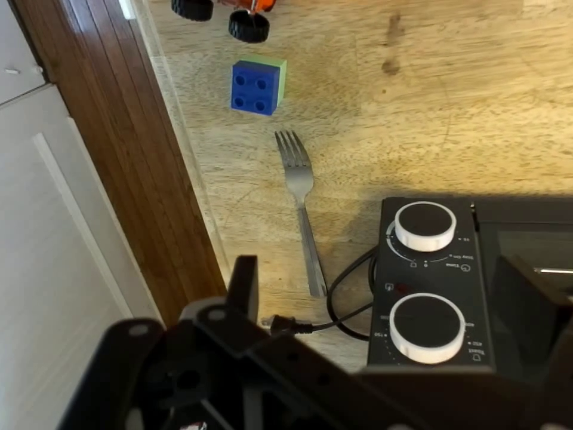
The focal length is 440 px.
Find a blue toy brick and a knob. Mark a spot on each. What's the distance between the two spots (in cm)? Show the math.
Blue toy brick: at (255, 76), depth ≈ 31.6 cm
Knob: at (427, 324), depth ≈ 24.8 cm
Difference in the image plane ≈ 19.2 cm
Depth difference = 31.6 − 24.8 = 6.8 cm
Distance = √(difference in the image plane² + depth difference²) = √(19.2² + 6.8²) = 20.4 cm
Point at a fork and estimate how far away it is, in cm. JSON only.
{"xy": [298, 168], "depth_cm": 39.9}
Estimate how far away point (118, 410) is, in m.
0.083
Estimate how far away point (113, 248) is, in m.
1.856
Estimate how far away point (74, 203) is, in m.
1.645
